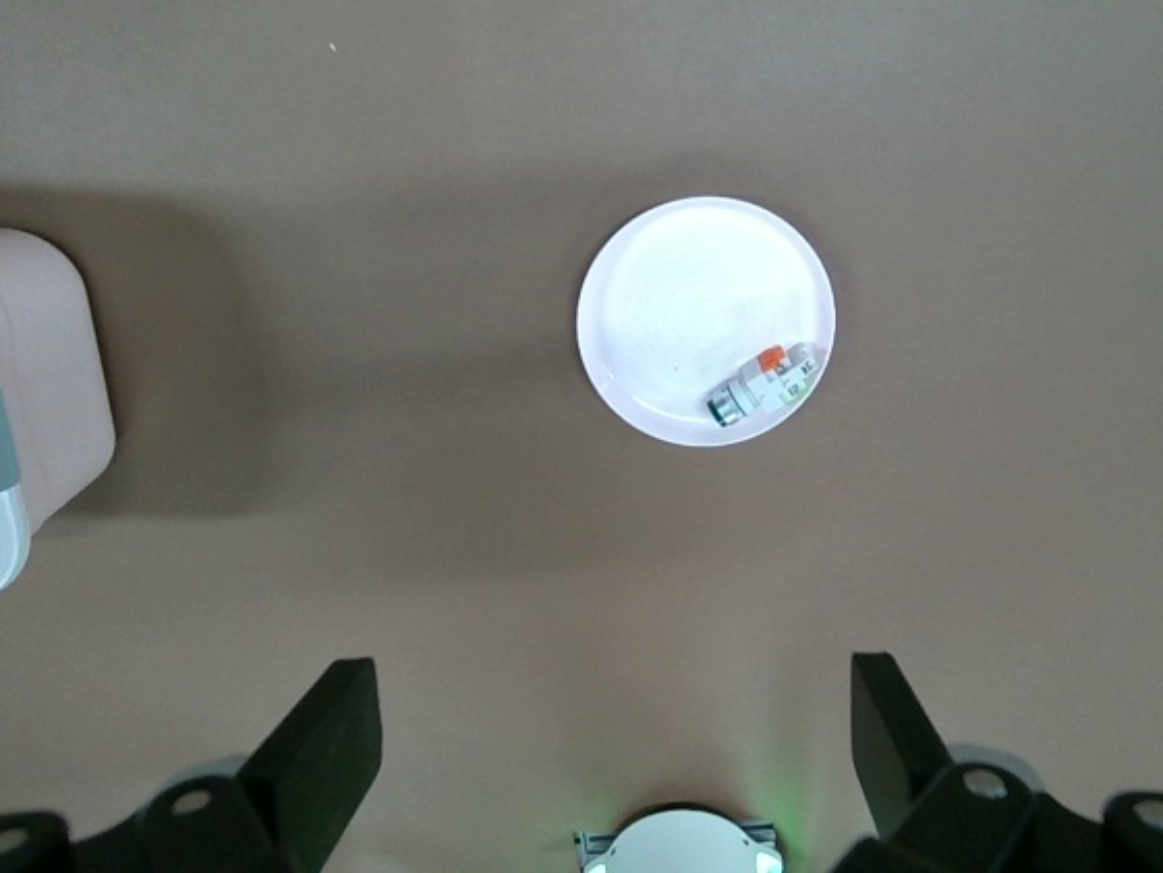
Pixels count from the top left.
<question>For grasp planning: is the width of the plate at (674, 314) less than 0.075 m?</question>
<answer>No.</answer>
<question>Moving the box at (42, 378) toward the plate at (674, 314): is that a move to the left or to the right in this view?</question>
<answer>right</answer>
